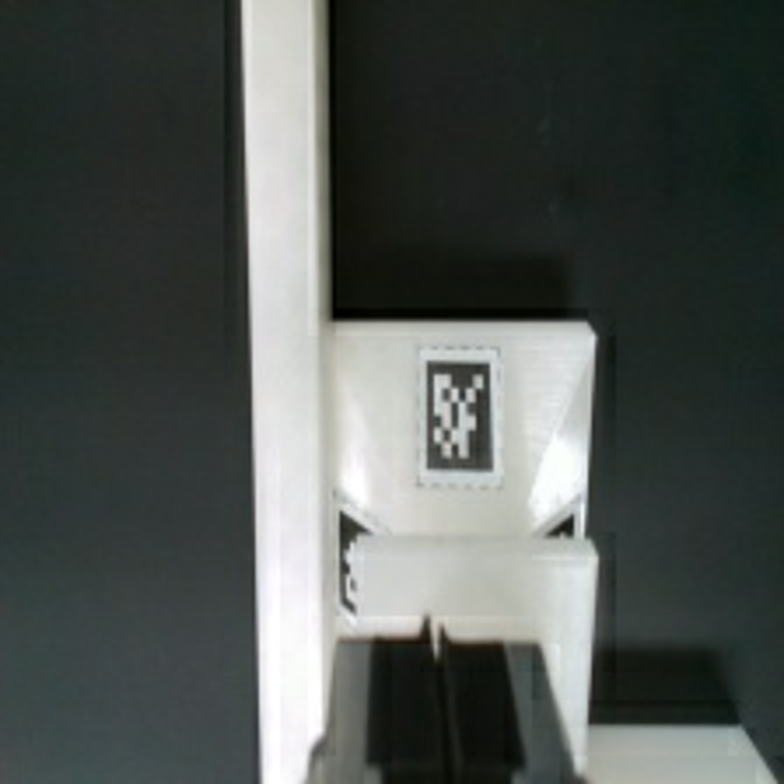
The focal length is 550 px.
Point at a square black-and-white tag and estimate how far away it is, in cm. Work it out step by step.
Location: (460, 386)
Endpoints: (421, 416), (498, 416)
Size in pixels = 498 - 421 = 77 px
Real size: about 2.4 cm
Depth = focal length * real size / size in pixels = 550 * 2.4 / 77 = 17.1 cm
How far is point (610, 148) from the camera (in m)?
0.183
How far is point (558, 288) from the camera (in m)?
0.188
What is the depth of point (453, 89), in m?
0.182
